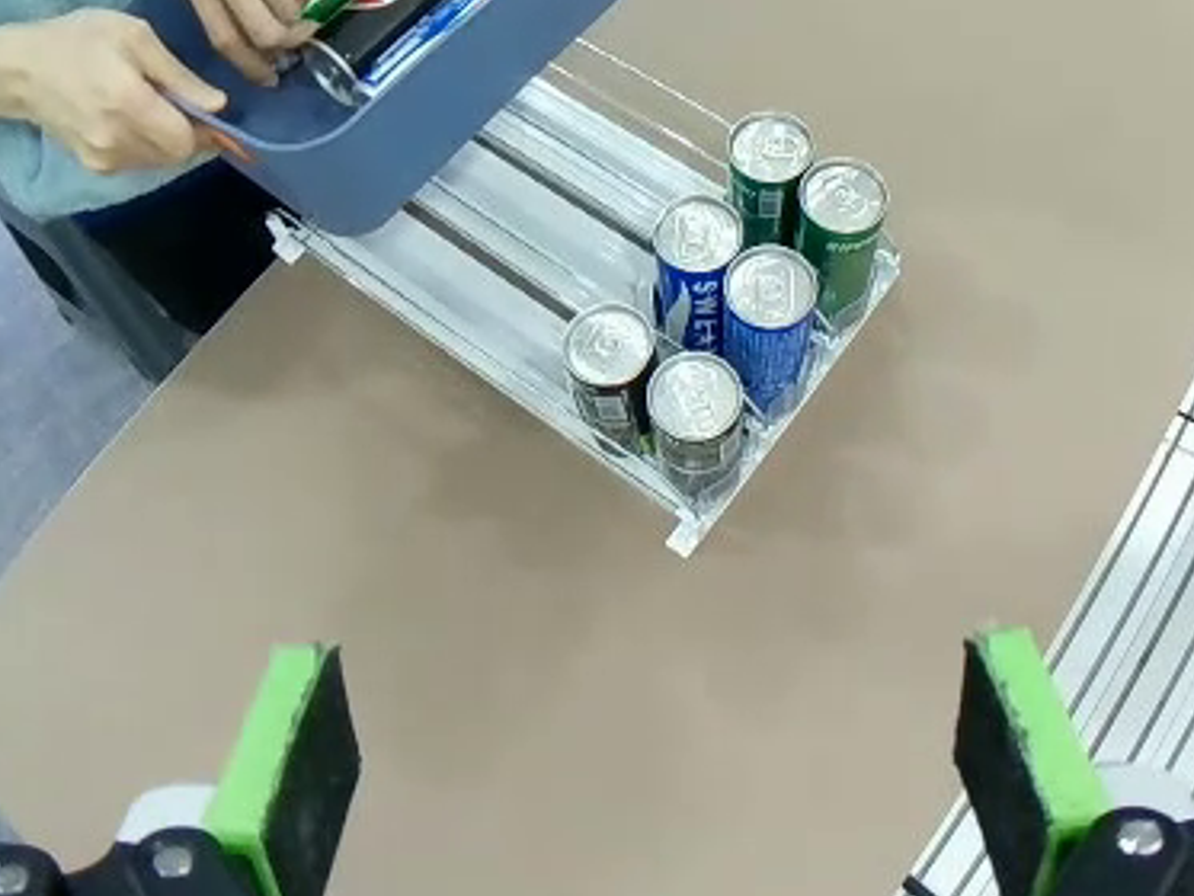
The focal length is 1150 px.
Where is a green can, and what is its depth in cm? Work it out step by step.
Pixel: (840, 203)
Opposite edges: (797, 231), (876, 247)
Size in pixels = √((876 - 797)² + (247 - 231)²) = 81 px
Real size ≈ 4.8 cm
Depth = focal length · real size / size in pixels = 1150 · 4.8 / 81 = 68.1 cm
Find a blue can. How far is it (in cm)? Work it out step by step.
Pixel: (769, 289)
Opposite edges: (724, 328), (810, 337)
Size in pixels = √((810 - 724)² + (337 - 328)²) = 86 px
Real size ≈ 4.8 cm
Depth = focal length · real size / size in pixels = 1150 · 4.8 / 86 = 64.2 cm
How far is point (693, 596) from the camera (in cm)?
69.2
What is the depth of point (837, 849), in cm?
61.6
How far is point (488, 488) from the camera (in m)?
0.731
